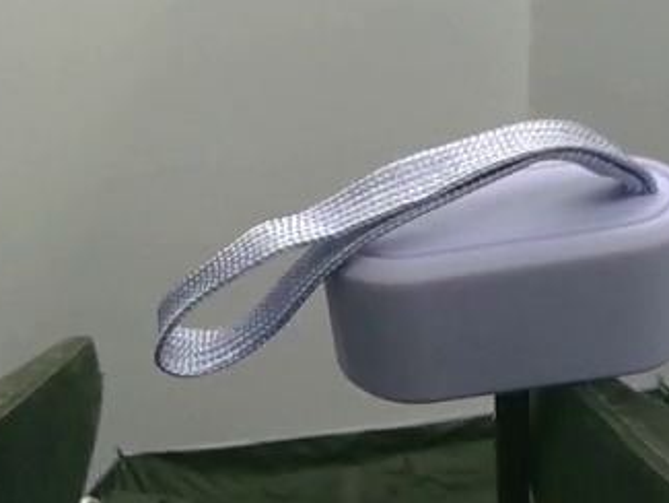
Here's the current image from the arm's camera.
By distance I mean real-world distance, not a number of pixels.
1. Measure pixel (355,458) to pixel (509,343), straight line. Tell me briefly.
59 cm
2. Depth order question: does pixel (509,343) come after pixel (77,66) going away from the camera?
no
3. Let me know the depth of pixel (46,135). Tell me briefly.
Maybe 70 cm.
4. Checking: how far is pixel (379,314) from pixel (46,135)? Tell me briefly.
~65 cm
5. Identify whichever of pixel (355,458) and pixel (379,314) lies farther from the camera. Tell me briefly.
That would be pixel (355,458).
6. Can you tell how far pixel (427,89) is from the camera? Tell me briefly.
That's 82 cm.
